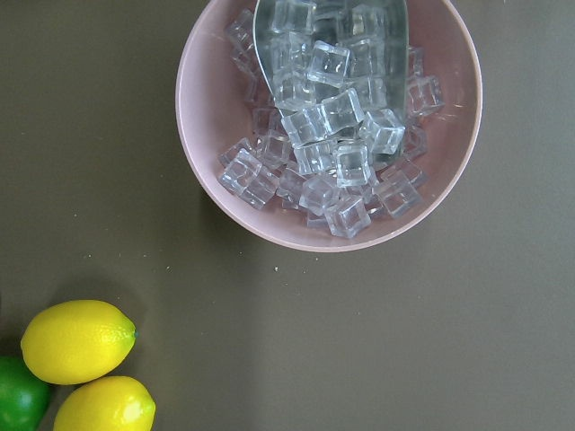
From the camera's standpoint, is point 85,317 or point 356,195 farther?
point 85,317

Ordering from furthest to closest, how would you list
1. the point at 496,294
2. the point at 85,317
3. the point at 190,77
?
the point at 496,294
the point at 85,317
the point at 190,77

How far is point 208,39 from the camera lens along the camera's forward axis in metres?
0.29

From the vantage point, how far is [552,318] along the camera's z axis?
1.202 ft

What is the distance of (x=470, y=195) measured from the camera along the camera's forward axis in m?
0.36

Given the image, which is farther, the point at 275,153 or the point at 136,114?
the point at 136,114

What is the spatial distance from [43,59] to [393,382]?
43.4cm

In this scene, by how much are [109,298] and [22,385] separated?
0.314ft

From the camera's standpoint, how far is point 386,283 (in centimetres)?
37.2

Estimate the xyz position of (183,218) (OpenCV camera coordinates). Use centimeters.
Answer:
(-9.6, 0.4, 37.8)

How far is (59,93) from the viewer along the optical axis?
0.38m

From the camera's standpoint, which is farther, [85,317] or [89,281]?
[89,281]

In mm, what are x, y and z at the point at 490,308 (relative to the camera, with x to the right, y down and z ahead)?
(180, 84, 369)

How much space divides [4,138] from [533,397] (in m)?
0.54

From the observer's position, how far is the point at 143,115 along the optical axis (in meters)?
0.38

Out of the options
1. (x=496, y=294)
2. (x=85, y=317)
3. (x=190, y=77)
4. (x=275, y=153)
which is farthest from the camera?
(x=496, y=294)

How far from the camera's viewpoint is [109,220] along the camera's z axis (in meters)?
0.38

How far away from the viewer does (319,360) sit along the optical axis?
1.240 feet

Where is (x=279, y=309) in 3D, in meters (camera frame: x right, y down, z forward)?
(-0.008, 0.087, 0.378)

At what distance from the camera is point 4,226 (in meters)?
0.39

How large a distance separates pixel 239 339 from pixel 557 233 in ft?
0.98

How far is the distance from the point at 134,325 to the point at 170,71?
0.23 m

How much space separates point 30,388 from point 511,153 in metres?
0.46
